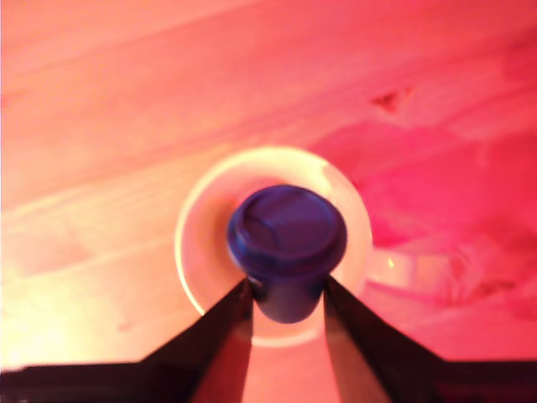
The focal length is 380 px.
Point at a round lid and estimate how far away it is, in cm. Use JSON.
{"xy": [286, 231], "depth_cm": 9.4}
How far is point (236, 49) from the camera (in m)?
0.240
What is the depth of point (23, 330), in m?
0.233
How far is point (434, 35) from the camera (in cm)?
23.9
